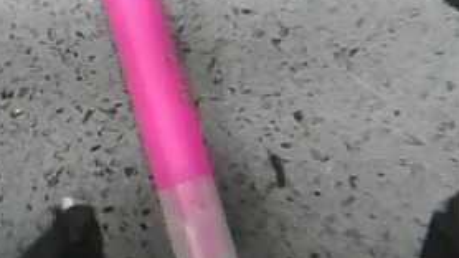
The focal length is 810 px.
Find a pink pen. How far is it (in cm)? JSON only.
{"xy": [165, 116], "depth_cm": 21.1}
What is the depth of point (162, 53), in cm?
21.6
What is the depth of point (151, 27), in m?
0.217
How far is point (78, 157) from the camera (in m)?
0.218
